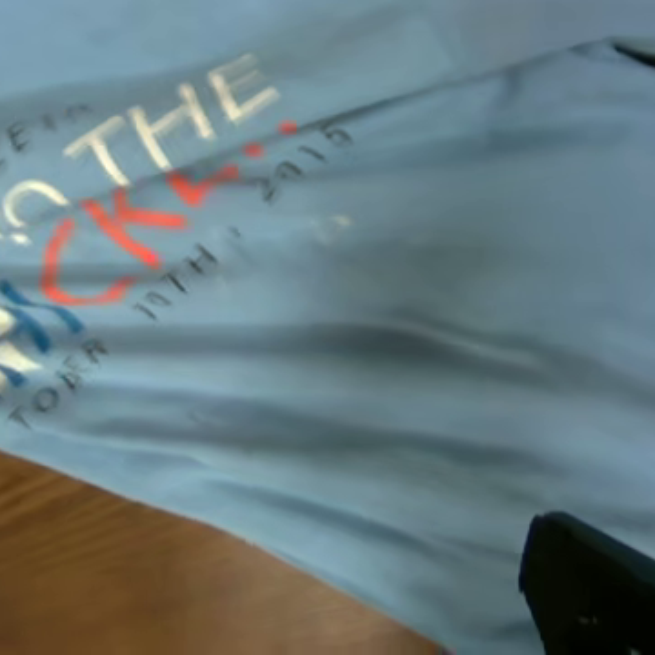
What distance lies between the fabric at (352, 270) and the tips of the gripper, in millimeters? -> 216 mm
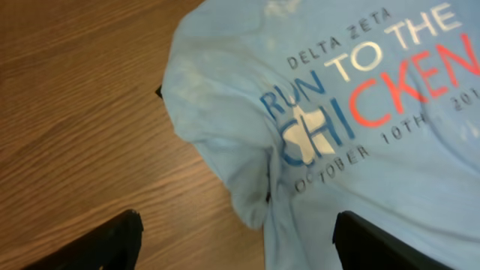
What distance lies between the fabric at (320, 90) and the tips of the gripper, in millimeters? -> 245 mm
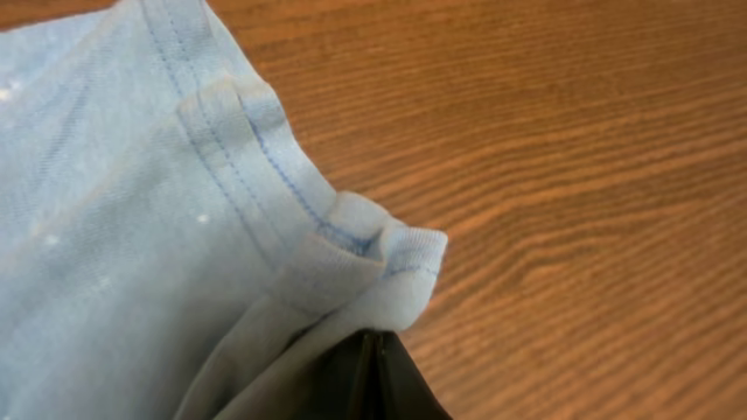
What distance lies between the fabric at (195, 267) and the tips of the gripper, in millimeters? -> 49 mm
